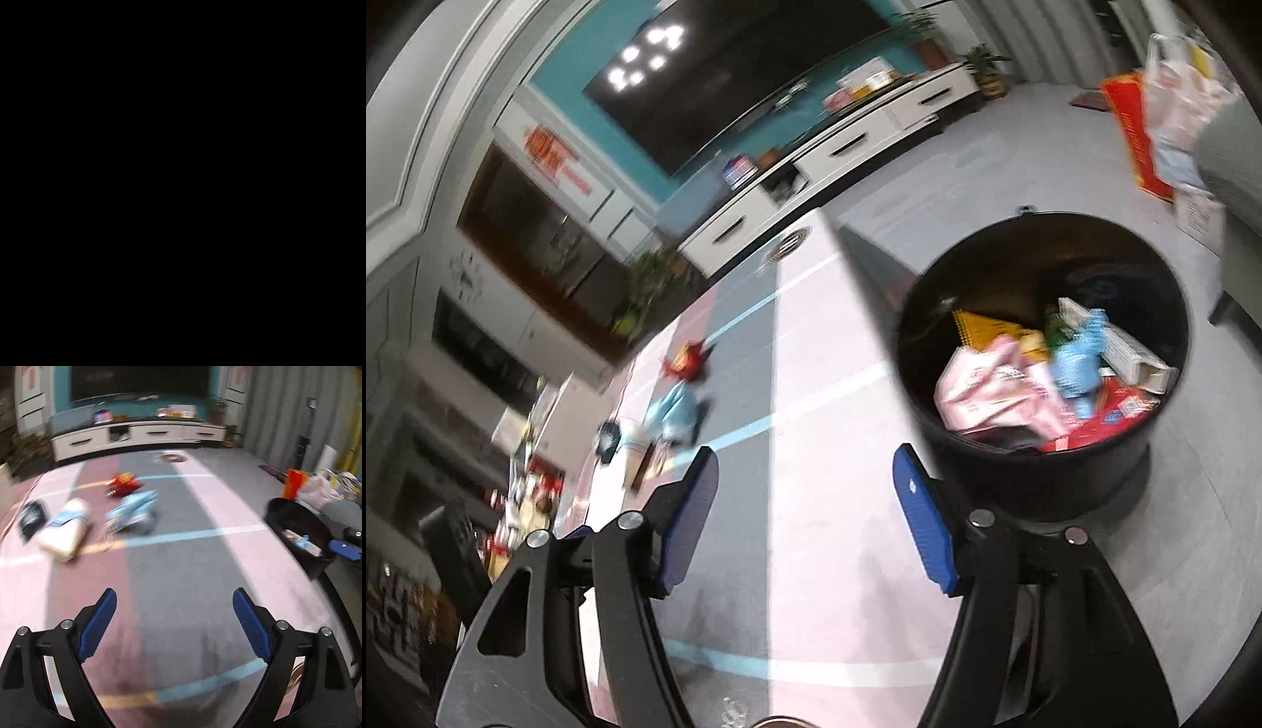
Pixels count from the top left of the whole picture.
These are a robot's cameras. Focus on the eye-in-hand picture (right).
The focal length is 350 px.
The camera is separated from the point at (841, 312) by 34 centimetres.
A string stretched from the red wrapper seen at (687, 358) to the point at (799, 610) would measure 35 centimetres.
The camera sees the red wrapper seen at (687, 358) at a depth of 44 centimetres.
